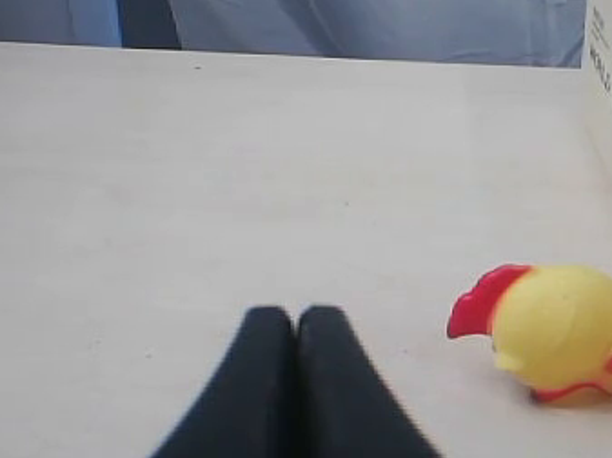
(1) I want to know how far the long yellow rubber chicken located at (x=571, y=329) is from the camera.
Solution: About 13.8 inches
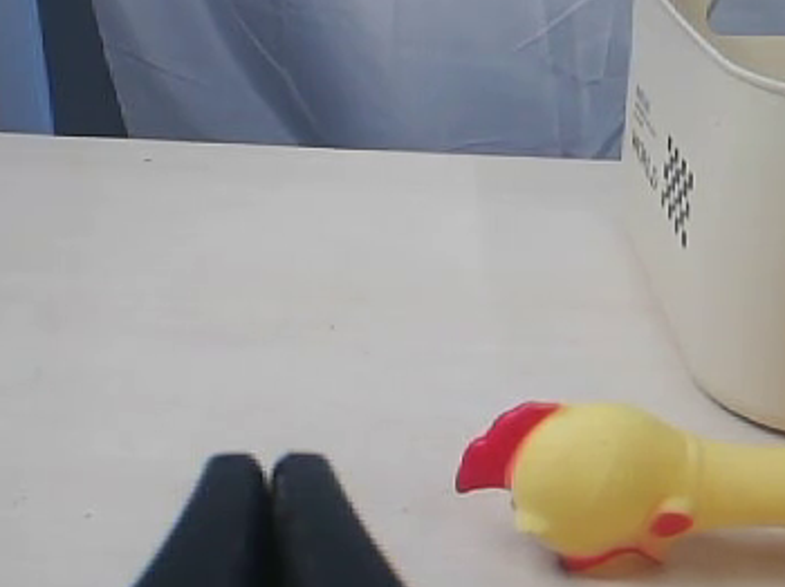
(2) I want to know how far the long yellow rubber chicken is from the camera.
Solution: About 13.8 inches
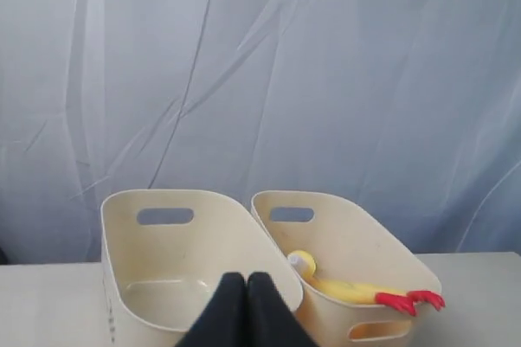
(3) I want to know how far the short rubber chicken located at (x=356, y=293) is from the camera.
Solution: About 17.9 inches
